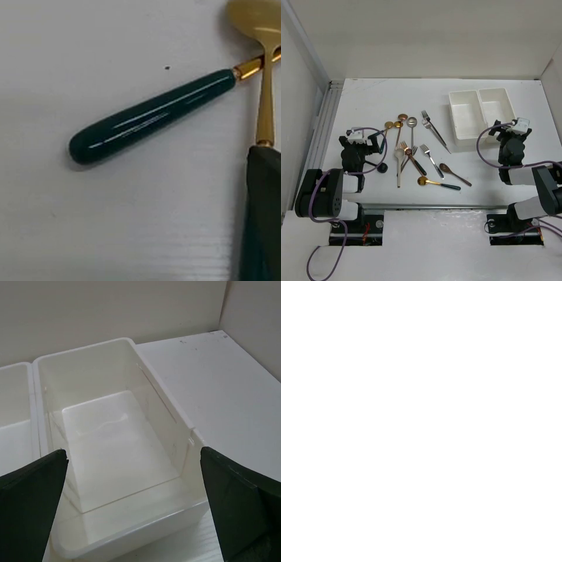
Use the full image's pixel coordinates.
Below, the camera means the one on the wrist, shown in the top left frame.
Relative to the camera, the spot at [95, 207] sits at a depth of 219 millimeters.
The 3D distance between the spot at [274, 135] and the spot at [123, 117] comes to 70 millimeters.
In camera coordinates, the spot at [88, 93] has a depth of 244 millimeters.
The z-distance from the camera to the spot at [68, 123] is 236 millimeters.
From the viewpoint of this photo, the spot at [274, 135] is 241 millimeters away.
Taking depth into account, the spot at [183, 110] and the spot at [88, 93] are 45 millimeters apart.
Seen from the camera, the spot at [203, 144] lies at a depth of 236 millimeters.
